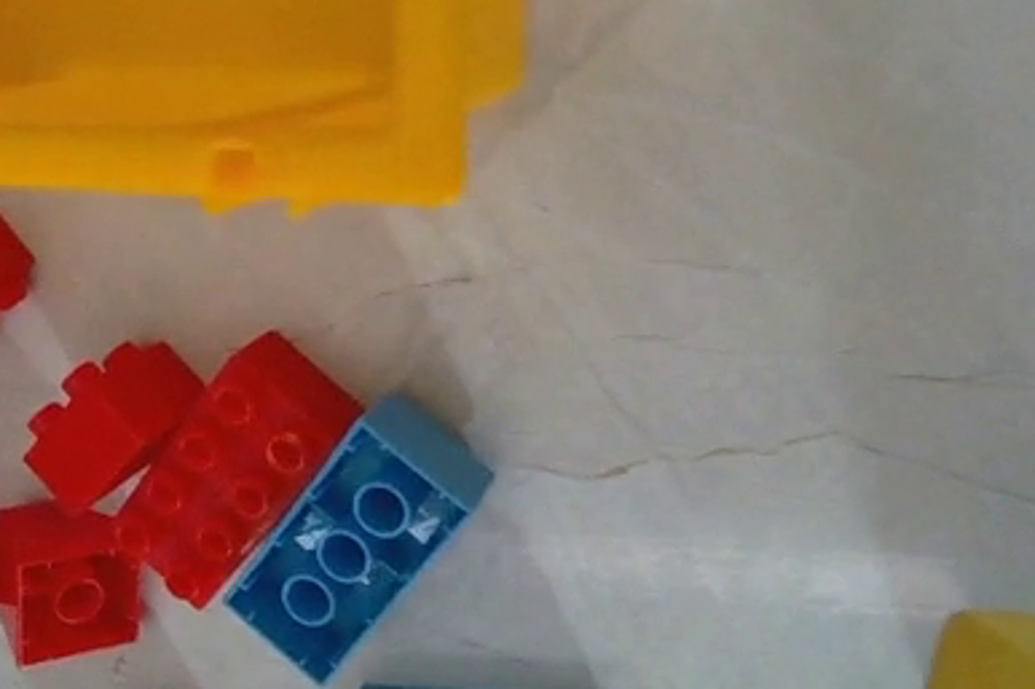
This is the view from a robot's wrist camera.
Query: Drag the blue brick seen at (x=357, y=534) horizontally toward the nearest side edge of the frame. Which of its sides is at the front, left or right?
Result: Left
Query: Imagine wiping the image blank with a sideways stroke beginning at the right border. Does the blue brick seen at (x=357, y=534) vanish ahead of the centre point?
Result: No
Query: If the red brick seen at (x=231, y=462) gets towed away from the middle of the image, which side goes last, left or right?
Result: Right
